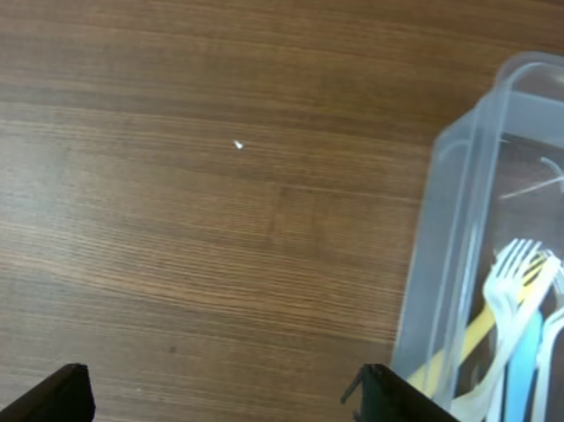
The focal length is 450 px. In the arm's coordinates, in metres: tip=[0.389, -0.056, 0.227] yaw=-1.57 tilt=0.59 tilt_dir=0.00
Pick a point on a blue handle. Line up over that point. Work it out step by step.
Blue handle: pixel (521, 368)
Spot straight below the gripper: (227, 314)
Offset right in the image ≈ 0.216 m
Offset up in the image ≈ -0.038 m
Image right, in the arm's axes = (cos(yaw), sin(yaw)) = (cos(-1.57), sin(-1.57)) = (0.001, -1.000)
Image up, in the arm's axes = (-sin(yaw), cos(yaw)) = (1.000, 0.001)
Move = offset right × image right + offset up × image up = 0.216 × (0.001, -1.000) + (-0.038) × (1.000, 0.001) = (-0.038, -0.216) m
New position = tip + move = (0.389, -0.056) + (-0.038, -0.216) = (0.351, -0.272) m
Length of the move = √((-0.038)² + (-0.216)²) = 0.219 m
Lined up already (within 0.02 m)? 0.219 ≥ 0.02, so no
